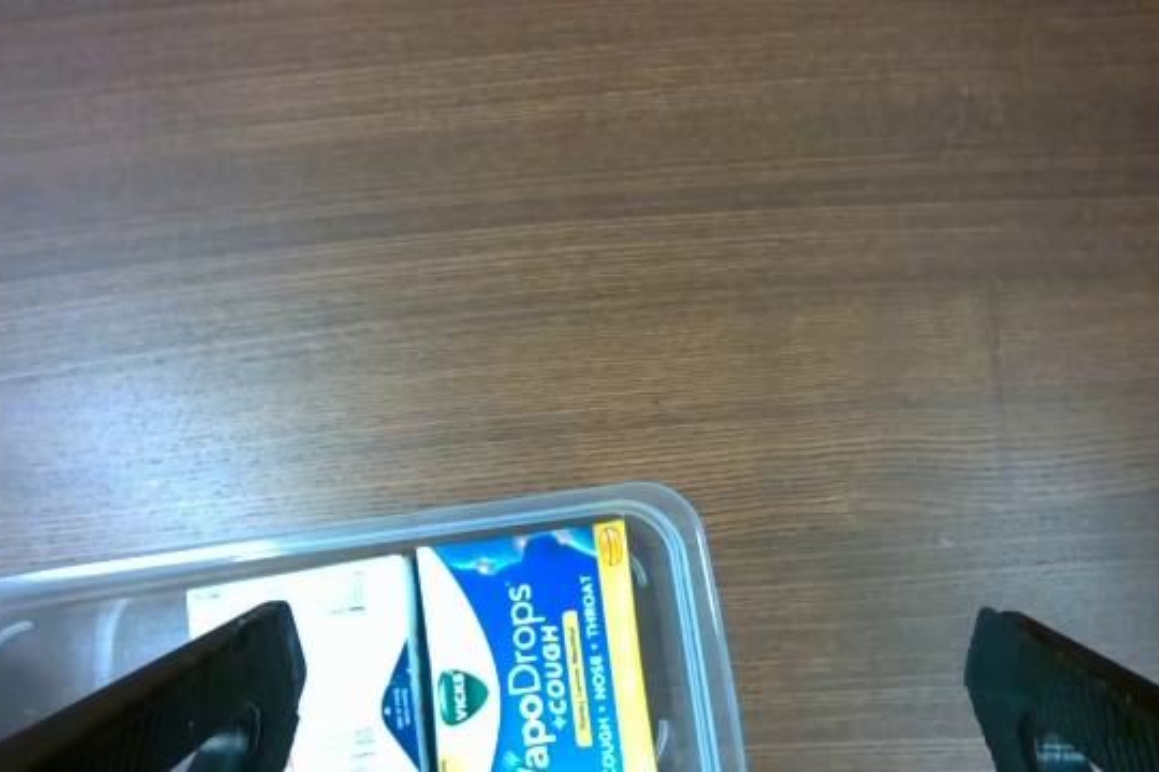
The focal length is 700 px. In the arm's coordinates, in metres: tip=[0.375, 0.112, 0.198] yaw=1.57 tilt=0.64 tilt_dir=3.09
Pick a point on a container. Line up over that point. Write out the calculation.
Container: pixel (74, 622)
Spot straight below the gripper: (634, 571)
Error right in the picture ≈ -0.236 m
Error up in the picture ≈ -0.025 m
Picture right, in the arm's axes = (cos(yaw), sin(yaw)) = (cos(1.57), sin(1.57)) = (0.001, 1.000)
Picture up, in the arm's axes = (-sin(yaw), cos(yaw)) = (-1.000, 0.001)
Move = error right × picture right + error up × picture up = -0.236 × (0.001, 1.000) + (-0.025) × (-1.000, 0.001) = (0.025, -0.236) m
Goal = tip + move = (0.375, 0.112) + (0.025, -0.236) = (0.400, -0.124) m
Length of the move = √(0.025² + (-0.236)²) = 0.237 m
Lined up to begin with (within 0.02 m)? 0.237 ≥ 0.02, so no
